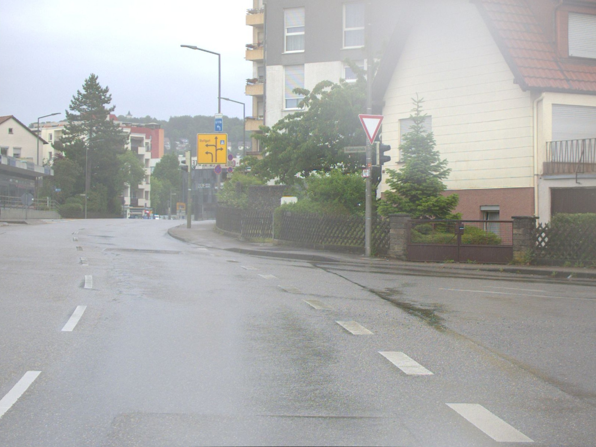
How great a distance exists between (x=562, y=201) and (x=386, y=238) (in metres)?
4.60

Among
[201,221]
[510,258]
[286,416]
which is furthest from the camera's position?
[201,221]

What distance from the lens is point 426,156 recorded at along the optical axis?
3214 cm

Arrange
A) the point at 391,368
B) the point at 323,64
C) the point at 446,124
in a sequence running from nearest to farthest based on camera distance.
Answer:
the point at 391,368, the point at 446,124, the point at 323,64

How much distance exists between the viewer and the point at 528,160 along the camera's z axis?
33.2 metres

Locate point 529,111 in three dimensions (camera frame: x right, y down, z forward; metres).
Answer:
(6.00, -2.90, 33.20)

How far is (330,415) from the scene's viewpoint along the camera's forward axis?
9.01 metres

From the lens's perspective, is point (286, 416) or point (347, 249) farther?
point (347, 249)

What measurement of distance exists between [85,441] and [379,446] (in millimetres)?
1824

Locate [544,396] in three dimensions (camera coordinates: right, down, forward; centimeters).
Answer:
(195, 136, 1009)

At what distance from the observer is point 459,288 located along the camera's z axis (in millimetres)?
21164

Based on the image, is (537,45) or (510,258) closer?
(510,258)

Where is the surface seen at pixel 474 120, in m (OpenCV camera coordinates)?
(4.88, -2.84, 35.31)

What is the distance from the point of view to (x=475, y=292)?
20.4 m

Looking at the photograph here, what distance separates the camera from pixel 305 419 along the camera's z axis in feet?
28.9

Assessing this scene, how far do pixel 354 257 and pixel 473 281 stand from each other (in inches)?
300

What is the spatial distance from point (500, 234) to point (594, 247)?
3.53 meters

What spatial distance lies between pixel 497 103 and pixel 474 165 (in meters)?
1.92

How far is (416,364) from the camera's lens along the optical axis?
11.7 m

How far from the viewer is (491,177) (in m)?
34.6

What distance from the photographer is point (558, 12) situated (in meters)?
34.0

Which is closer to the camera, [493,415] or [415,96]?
[493,415]

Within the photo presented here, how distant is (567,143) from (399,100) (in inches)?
285
